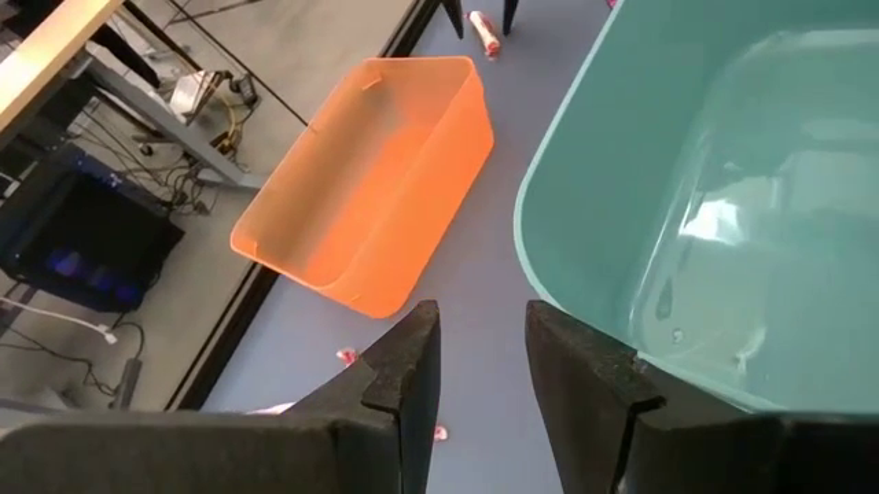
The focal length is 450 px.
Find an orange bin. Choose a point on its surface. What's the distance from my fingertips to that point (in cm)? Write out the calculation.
Where the fingertips would meet: pixel (484, 329), depth: about 11.0 cm
Orange bin: pixel (346, 218), depth: about 36.6 cm
Forward = object depth - fingertip depth = 36.6 - 11.0 = 25.6 cm
Right of the fingertips: about -8.9 cm
Down from the fingertips: about -4.6 cm
Distance = sqrt(forward^2 + right^2 + down^2) = sqrt(25.6^2 + (-8.9)^2 + (-4.6)^2) = 27.5 cm
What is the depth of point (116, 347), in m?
1.891
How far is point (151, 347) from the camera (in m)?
1.783
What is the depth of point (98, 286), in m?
1.869
